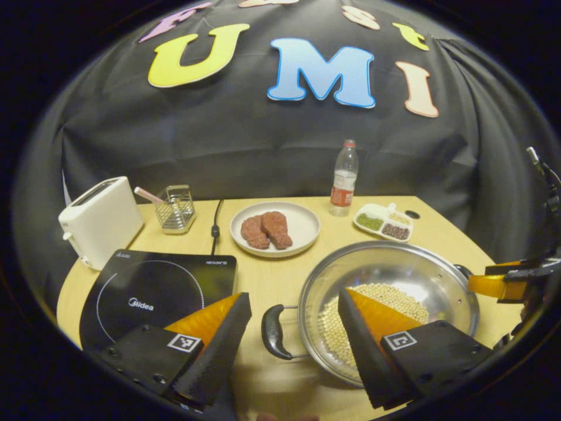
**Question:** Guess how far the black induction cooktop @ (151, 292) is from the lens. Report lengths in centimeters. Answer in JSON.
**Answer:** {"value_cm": 21.9}

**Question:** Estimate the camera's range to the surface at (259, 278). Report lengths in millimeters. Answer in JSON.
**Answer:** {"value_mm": 337}

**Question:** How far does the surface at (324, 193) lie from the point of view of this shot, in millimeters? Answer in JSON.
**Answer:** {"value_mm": 667}

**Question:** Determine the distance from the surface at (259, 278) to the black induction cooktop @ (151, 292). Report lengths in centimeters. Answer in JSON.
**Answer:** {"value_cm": 20.6}

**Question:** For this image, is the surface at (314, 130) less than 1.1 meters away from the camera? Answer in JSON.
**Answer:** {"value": true}

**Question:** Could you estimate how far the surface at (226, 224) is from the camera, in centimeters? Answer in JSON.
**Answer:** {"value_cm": 49.8}

